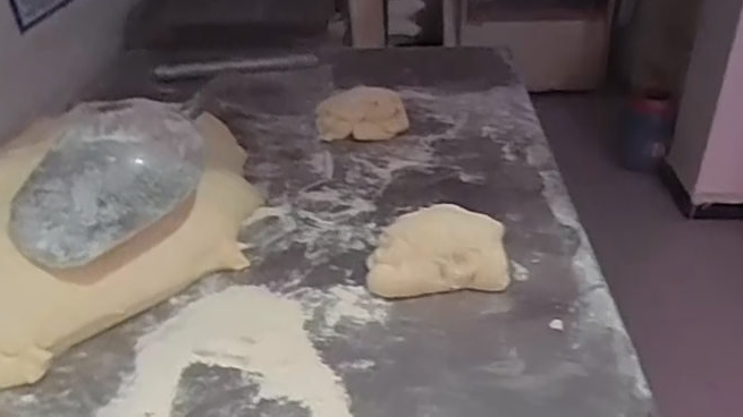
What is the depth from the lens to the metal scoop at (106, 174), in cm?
68.8
